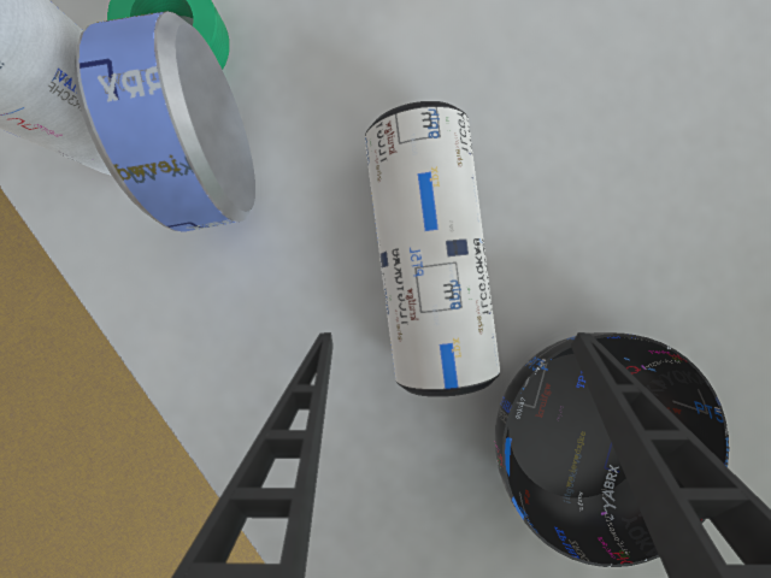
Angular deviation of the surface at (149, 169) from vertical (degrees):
49 deg
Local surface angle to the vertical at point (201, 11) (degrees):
90 deg
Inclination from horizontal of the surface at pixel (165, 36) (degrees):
49 deg
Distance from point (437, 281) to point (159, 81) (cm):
13 centimetres
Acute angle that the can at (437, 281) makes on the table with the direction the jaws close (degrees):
83 deg
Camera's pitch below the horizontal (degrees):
87 deg
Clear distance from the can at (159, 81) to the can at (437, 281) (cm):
6 centimetres
